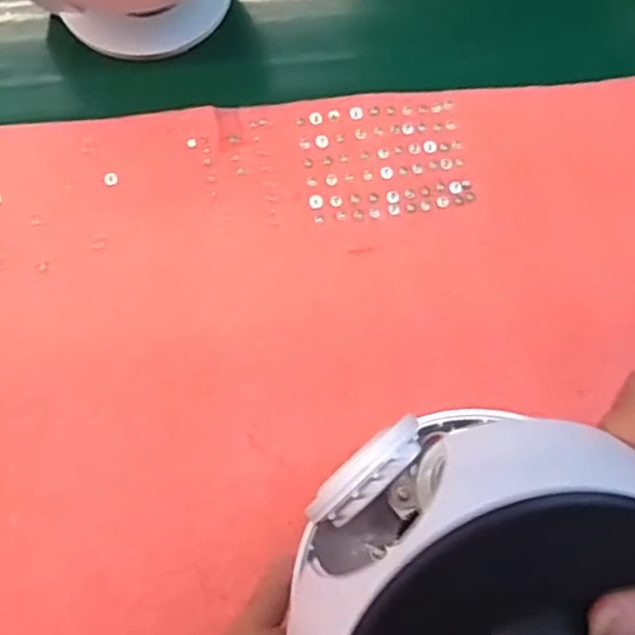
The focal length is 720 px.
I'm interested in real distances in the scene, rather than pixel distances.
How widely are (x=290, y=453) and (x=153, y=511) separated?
0.199ft

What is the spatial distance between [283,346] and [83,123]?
14.5cm

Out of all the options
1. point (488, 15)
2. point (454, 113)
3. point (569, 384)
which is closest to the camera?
point (569, 384)

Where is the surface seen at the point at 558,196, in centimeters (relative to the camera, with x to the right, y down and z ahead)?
(11.5, -5.8, 33.7)

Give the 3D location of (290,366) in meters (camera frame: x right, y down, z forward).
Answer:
(-0.011, 0.021, 0.318)

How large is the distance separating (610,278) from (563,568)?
19.4 cm

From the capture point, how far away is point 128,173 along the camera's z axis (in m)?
0.339

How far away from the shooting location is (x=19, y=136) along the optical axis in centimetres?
34.2

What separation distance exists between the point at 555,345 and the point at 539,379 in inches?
0.69

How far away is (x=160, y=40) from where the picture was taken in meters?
0.378

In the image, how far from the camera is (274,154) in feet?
1.130

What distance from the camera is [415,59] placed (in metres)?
0.634

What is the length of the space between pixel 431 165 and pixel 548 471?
19.7 cm

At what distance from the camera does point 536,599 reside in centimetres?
17.0

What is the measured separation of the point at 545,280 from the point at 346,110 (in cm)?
12.6

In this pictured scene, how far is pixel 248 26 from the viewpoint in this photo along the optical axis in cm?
44.5

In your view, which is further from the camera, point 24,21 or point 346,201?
point 24,21

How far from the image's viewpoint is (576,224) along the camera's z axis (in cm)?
33.4

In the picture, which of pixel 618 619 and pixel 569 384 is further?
pixel 569 384

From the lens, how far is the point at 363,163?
344 millimetres

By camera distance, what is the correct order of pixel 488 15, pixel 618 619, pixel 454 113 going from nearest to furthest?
pixel 618 619
pixel 454 113
pixel 488 15

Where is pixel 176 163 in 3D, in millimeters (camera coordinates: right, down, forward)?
(-66, -74, 341)

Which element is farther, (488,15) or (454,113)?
(488,15)
